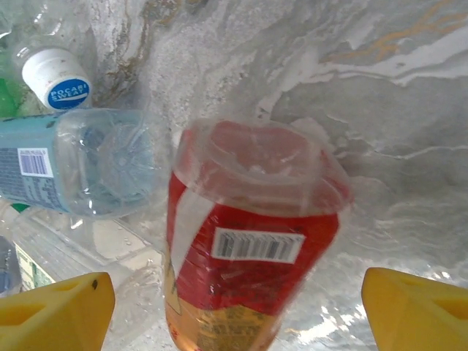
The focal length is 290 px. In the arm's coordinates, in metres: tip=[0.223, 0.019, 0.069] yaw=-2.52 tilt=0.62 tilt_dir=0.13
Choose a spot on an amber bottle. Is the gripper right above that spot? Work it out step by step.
Amber bottle: at (248, 257)
Where the gripper would land: (238, 283)
Error right in the image ≈ 0.005 m
Error up in the image ≈ 0.012 m
Image right, in the arm's axes = (cos(yaw), sin(yaw)) = (cos(-2.52), sin(-2.52)) = (-0.813, -0.582)
Image up, in the arm's axes = (-sin(yaw), cos(yaw)) = (0.582, -0.813)
Move = error right * image right + error up * image up = 0.005 * (-0.813, -0.582) + 0.012 * (0.582, -0.813) = (0.003, -0.013) m
Target = tip + move = (0.223, 0.019) + (0.003, -0.013) = (0.226, 0.006) m
Length of the move = sqrt(0.003^2 + (-0.013)^2) = 0.013 m
Lined up (within 0.02 m)? 0.013 < 0.02, so yes
